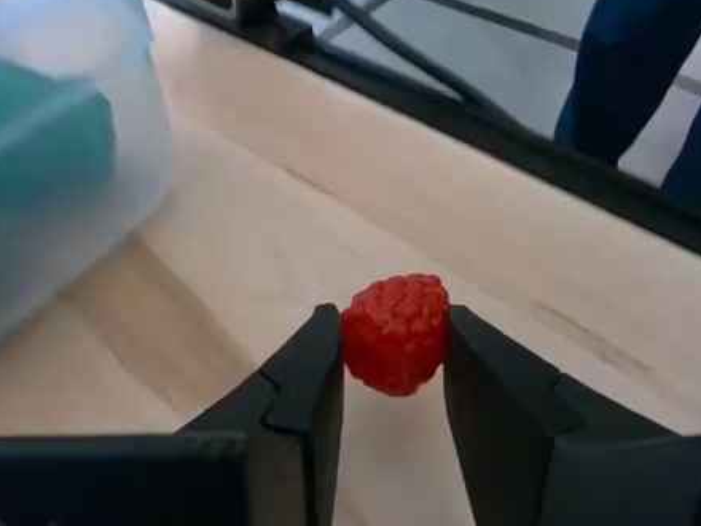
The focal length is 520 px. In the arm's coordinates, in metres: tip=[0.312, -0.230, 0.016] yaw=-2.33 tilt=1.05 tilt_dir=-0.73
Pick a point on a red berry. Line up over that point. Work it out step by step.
Red berry: at (395, 332)
Where the gripper would land: (401, 333)
Gap right in the picture ≈ -0.002 m
Gap up in the picture ≈ -0.007 m
Picture right, in the arm's axes = (cos(yaw), sin(yaw)) = (cos(-2.33), sin(-2.33)) = (-0.688, -0.725)
Picture up, in the arm's axes = (-sin(yaw), cos(yaw)) = (0.725, -0.688)
Move = gap right · picture right + gap up · picture up = -0.002 · (-0.688, -0.725) + (-0.007) · (0.725, -0.688) = (-0.004, 0.006) m
New position = tip + move = (0.312, -0.230) + (-0.004, 0.006) = (0.308, -0.224) m
Distance to move = √((-0.004)² + 0.006²) = 0.007 m
Lined up before the move (within 0.02 m)? 0.007 < 0.02, so yes
